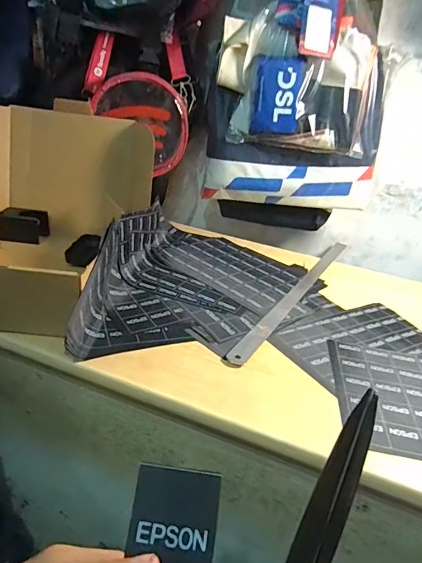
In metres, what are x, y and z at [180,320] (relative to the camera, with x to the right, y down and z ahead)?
(-0.047, 0.060, 0.620)

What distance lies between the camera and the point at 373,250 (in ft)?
3.417

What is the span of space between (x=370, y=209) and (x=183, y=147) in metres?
0.488

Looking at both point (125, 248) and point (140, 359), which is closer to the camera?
point (140, 359)

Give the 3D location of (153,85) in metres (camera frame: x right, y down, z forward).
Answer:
(-0.117, -0.397, 0.815)

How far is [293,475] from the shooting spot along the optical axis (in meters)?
0.495

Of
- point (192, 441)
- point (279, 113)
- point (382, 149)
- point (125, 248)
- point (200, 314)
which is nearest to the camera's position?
point (192, 441)

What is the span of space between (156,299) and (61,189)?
14.07 inches

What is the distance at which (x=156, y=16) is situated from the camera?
0.782m

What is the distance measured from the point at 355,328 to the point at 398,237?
47.2 centimetres

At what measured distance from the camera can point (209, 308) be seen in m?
0.658

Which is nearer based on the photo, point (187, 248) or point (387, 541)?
point (387, 541)

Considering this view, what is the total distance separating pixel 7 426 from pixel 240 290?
1.552 feet

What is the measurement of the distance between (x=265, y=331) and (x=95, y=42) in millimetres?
674

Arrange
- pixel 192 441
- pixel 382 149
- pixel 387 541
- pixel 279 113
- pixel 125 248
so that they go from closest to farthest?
1. pixel 387 541
2. pixel 192 441
3. pixel 125 248
4. pixel 279 113
5. pixel 382 149

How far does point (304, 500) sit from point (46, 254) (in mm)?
592

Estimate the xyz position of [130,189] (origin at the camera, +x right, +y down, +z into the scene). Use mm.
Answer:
(-162, -183, 807)

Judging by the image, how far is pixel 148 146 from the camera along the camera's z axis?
0.788 meters

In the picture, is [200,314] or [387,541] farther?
[200,314]

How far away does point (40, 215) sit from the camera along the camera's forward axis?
0.818m

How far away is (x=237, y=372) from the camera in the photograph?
0.530m

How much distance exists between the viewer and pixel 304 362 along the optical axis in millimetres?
567

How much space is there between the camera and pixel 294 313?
0.681 metres
